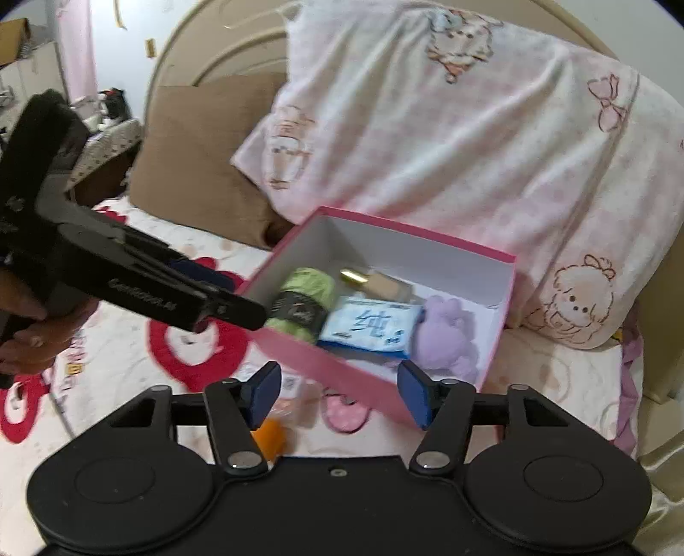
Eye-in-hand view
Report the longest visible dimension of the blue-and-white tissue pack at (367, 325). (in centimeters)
About 10.6 centimeters
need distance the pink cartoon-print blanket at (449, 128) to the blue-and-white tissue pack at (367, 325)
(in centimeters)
About 24.8 centimeters
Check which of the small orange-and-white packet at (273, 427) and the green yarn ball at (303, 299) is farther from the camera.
The green yarn ball
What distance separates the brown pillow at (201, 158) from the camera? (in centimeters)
About 52.3 centimeters
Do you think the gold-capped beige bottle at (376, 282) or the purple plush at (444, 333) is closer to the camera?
The purple plush
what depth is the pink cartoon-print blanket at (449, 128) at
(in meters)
About 0.297 meters
